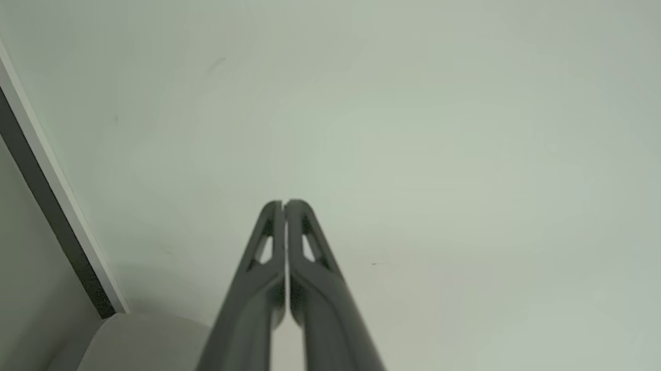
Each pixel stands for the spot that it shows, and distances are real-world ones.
1. Pixel [229, 5] to pixel [499, 186], how far?
509 mm
2. Of the two, pixel [229, 5] and pixel [479, 332], which is closest to the camera?
pixel [229, 5]
3. Can you tell me whether pixel [412, 357] or pixel [162, 170] is closer to the camera?
pixel [162, 170]
4. In this picture, how far from the camera is pixel [329, 165]?
631 mm
5. Depth order question: does pixel [499, 186] come after pixel [110, 89] going away from the camera? (Y/N)
Y
6. How far apart are pixel [162, 170] and pixel [412, 357] in real space, point to point?
706 mm
7. how far between pixel [479, 332] and pixel [110, 89]
871 mm
